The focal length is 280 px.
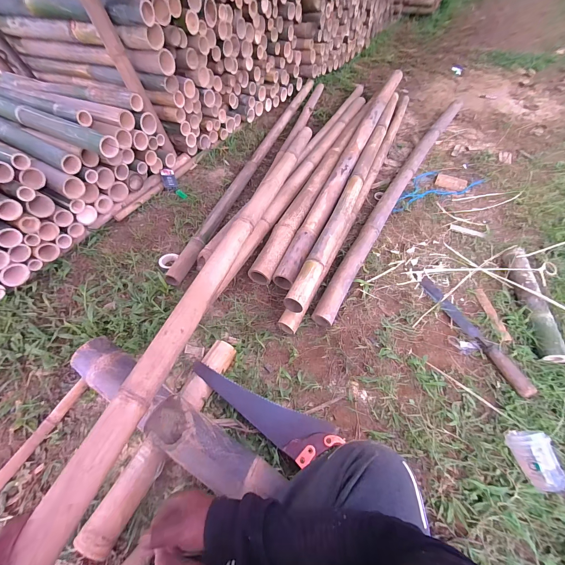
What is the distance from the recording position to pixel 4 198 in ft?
2.736

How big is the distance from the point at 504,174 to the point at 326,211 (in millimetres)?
1030

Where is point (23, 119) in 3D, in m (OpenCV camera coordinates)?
(-0.958, -0.601, 1.018)

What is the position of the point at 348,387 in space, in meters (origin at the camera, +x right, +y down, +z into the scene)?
(0.185, 0.296, 0.774)

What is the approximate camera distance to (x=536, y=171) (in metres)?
1.377

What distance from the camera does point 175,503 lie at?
16.94 inches

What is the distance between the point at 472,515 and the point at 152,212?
4.763 ft

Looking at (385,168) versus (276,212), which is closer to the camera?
(276,212)

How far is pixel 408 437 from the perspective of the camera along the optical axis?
2.298 feet

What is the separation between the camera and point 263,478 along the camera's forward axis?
54.6 cm

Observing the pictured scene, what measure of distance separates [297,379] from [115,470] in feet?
1.604

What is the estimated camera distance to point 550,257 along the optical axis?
3.470 feet

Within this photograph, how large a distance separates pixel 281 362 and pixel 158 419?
1.133 ft

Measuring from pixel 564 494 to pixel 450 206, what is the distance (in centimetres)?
104.9

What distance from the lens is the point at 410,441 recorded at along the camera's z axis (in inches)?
27.34

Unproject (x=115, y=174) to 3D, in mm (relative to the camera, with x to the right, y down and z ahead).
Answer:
(-687, -443, 1133)

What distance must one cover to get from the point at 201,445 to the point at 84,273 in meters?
0.838

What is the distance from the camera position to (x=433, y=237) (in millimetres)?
1135

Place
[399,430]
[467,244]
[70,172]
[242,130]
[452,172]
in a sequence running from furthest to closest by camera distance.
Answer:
[242,130] > [452,172] > [467,244] > [70,172] > [399,430]

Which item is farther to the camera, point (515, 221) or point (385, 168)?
point (385, 168)

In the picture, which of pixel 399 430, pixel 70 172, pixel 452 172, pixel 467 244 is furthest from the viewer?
pixel 452 172

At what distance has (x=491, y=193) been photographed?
1.300 meters

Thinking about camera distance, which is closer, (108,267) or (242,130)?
(108,267)
